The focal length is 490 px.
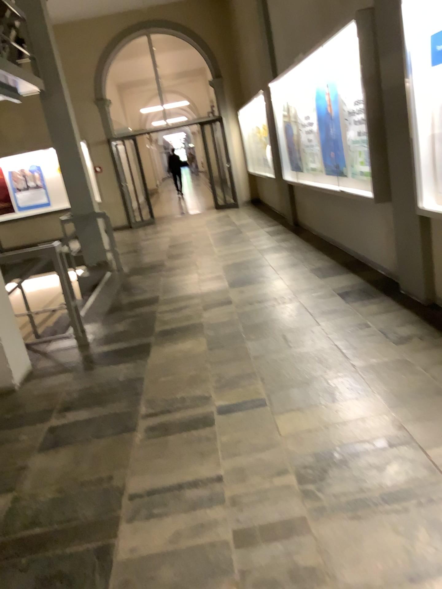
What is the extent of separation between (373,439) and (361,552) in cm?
68

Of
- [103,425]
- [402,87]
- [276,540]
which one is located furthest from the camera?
[402,87]

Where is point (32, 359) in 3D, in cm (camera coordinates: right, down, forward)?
(-162, 57, 420)

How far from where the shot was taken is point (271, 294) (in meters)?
4.75

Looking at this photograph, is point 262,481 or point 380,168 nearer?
point 262,481

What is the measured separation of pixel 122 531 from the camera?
202cm

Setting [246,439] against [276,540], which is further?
[246,439]

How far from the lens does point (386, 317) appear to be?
12.2 ft

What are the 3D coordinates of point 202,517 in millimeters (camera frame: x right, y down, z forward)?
(-79, 922, 2012)

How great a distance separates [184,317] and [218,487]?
2.53 metres

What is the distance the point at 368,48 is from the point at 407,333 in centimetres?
223

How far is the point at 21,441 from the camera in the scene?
2922mm

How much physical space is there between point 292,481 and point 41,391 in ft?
7.13

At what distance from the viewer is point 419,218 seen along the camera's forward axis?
139 inches

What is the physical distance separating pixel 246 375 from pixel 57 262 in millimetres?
2299

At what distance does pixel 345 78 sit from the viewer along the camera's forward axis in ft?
14.7

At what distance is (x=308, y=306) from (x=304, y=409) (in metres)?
1.71

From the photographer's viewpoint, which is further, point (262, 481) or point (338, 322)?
point (338, 322)

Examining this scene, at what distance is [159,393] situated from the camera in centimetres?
318

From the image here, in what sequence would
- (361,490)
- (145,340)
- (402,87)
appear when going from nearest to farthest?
(361,490) → (402,87) → (145,340)

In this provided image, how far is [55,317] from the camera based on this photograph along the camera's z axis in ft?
16.0

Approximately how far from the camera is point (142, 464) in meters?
2.45

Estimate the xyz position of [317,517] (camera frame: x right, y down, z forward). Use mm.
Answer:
(369, 868, 1894)
